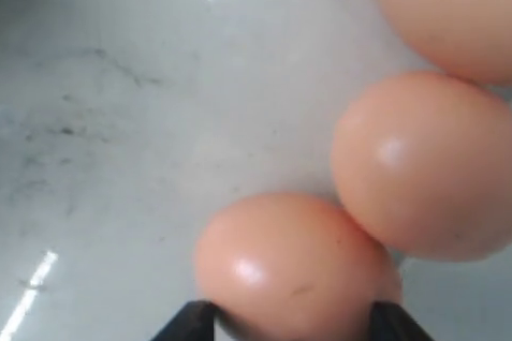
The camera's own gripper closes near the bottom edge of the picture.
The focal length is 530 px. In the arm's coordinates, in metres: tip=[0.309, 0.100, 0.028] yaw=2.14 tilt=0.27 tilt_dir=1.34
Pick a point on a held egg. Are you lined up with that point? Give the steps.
Held egg: pixel (290, 275)
Where the gripper would land: (294, 338)
Error right in the image ≈ -0.001 m
Error up in the image ≈ 0.017 m
Image right, in the arm's axes = (cos(yaw), sin(yaw)) = (cos(2.14), sin(2.14)) = (-0.539, 0.842)
Image up, in the arm's axes = (-sin(yaw), cos(yaw)) = (-0.842, -0.539)
Move = error right × image right + error up × image up = -0.001 × (-0.539, 0.842) + 0.017 × (-0.842, -0.539) = (-0.014, -0.010) m
New position = tip + move = (0.309, 0.100) + (-0.014, -0.010) = (0.295, 0.090) m
Distance to move = √((-0.014)² + (-0.010)²) = 0.017 m
Lined up (within 0.02 m)? 0.017 < 0.02, so yes
